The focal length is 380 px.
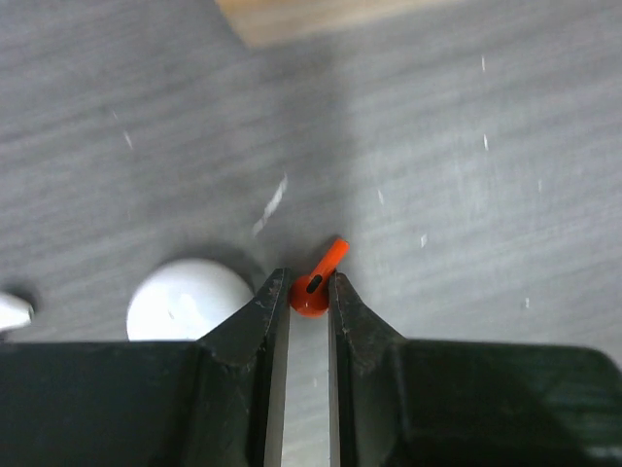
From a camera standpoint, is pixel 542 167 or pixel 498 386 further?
pixel 542 167

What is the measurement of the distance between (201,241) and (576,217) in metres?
0.146

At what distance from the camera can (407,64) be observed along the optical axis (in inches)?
5.09

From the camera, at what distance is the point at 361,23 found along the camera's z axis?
0.411 feet

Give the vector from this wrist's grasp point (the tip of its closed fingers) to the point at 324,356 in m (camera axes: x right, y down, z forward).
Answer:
(0.008, 0.035, 0.013)

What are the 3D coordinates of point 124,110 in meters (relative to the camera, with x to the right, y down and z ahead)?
(-0.065, -0.043, 0.132)

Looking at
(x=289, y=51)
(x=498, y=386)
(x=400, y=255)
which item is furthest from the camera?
(x=400, y=255)

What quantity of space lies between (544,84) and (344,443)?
134 millimetres

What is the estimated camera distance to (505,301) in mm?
157

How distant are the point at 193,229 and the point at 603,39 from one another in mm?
158

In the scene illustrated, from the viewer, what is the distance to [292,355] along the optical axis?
16.2 centimetres

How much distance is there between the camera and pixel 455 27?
126 millimetres

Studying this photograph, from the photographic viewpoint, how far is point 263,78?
0.426 ft

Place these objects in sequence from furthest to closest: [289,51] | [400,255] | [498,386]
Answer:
[400,255] → [289,51] → [498,386]

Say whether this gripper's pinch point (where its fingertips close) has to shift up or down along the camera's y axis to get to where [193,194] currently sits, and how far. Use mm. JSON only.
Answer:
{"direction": "up", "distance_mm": 32}

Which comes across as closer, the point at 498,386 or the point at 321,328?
the point at 498,386

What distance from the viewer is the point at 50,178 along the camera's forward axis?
0.452ft

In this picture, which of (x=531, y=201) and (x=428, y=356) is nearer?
(x=428, y=356)

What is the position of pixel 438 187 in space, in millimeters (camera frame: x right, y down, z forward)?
(48, -18, 142)

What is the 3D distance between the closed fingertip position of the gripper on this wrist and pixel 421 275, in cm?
4.6

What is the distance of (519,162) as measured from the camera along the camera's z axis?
0.140 meters

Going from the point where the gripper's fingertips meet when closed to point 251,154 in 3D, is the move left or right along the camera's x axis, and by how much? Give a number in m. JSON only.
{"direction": "left", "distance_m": 0.019}

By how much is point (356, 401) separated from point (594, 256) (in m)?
0.148

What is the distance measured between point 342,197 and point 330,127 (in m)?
0.025

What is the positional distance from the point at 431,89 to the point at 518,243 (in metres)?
0.069

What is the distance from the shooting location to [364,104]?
0.436ft

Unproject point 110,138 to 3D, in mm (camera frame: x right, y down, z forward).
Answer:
(-71, -34, 134)
